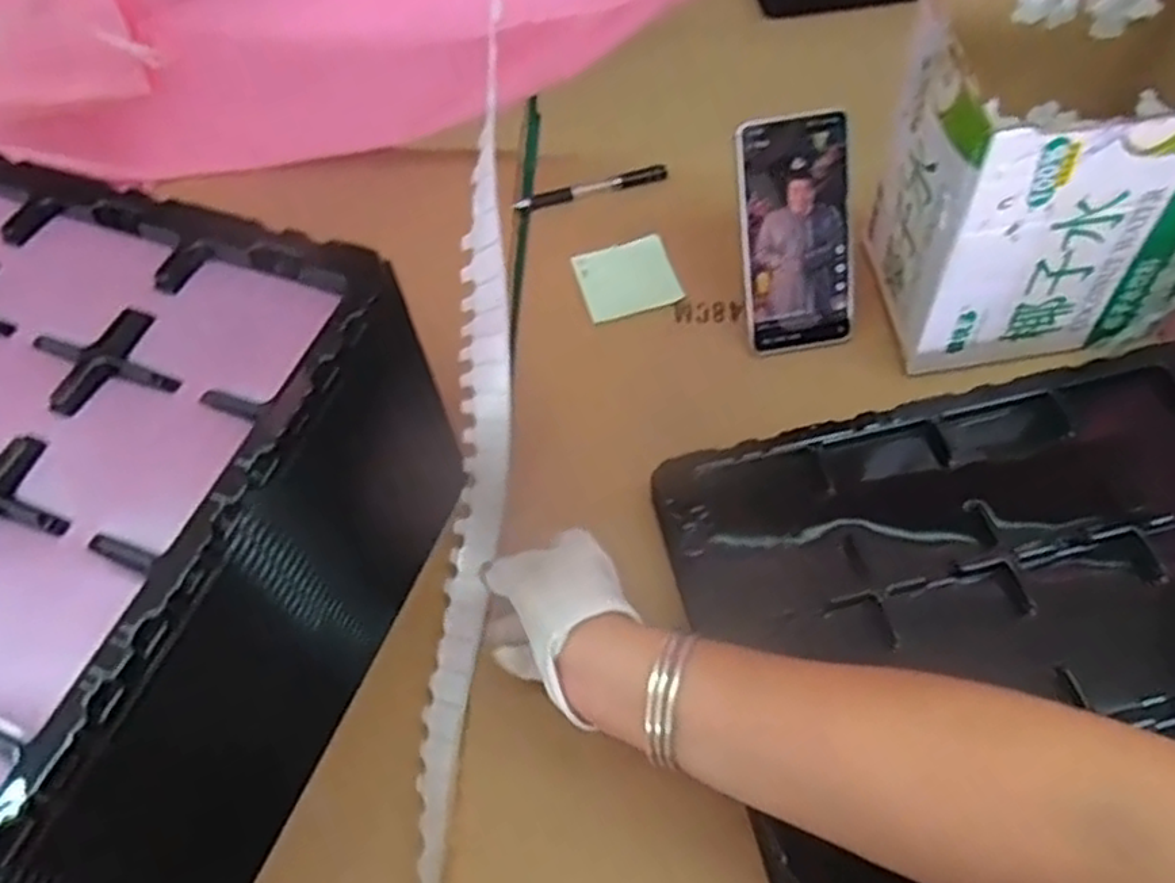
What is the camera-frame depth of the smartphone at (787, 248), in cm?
62.4
